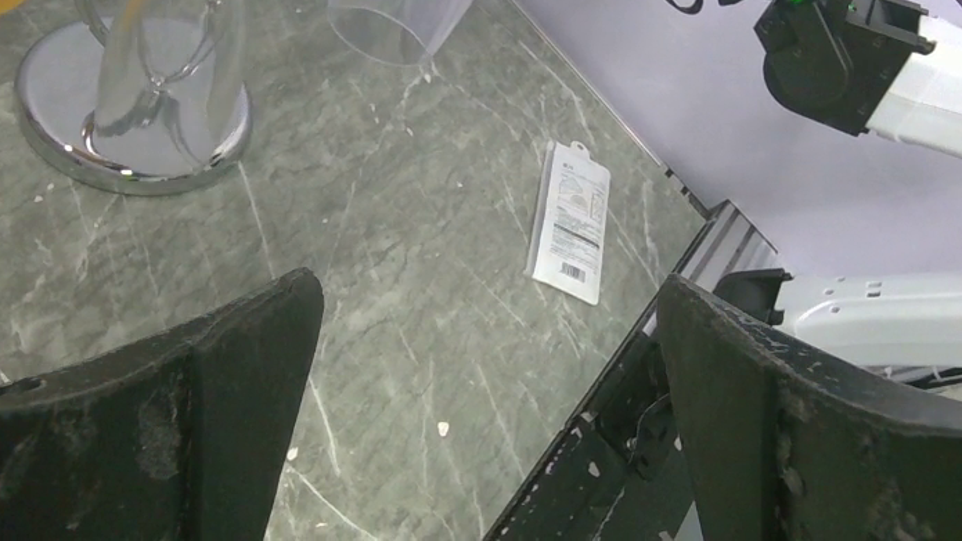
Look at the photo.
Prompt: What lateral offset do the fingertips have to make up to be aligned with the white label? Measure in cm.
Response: Best guess: 5.2 cm to the right.

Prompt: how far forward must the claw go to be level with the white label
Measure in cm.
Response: 23.7 cm more.

